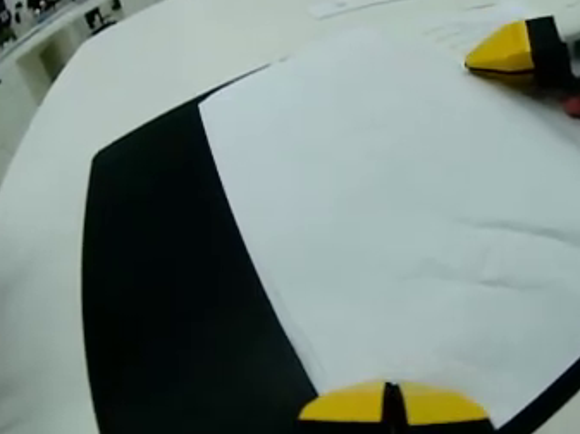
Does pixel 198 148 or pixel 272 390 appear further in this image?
pixel 198 148

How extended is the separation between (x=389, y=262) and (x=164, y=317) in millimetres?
111

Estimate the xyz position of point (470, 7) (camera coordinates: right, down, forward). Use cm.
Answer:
(19.2, -24.7, 33.1)

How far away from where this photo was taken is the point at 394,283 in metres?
0.141

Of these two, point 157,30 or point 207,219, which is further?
point 157,30

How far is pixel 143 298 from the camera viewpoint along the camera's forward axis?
0.177 metres

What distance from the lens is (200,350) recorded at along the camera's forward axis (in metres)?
0.150

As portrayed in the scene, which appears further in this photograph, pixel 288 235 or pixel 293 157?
pixel 293 157

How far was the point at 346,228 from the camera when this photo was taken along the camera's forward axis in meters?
0.167

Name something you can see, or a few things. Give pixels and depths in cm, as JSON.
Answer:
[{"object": "black cover", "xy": [166, 322], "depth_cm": 16.5}]

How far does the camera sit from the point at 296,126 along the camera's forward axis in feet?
0.756

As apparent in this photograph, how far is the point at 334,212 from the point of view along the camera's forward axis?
17.5cm

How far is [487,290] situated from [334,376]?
0.226 feet

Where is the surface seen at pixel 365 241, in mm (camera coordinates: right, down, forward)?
(33, 11, 158)

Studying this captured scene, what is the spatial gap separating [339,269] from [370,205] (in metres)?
0.037

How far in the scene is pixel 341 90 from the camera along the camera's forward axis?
244 mm

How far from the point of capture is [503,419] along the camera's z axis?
9.4 cm

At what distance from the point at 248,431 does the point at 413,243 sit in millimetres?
105
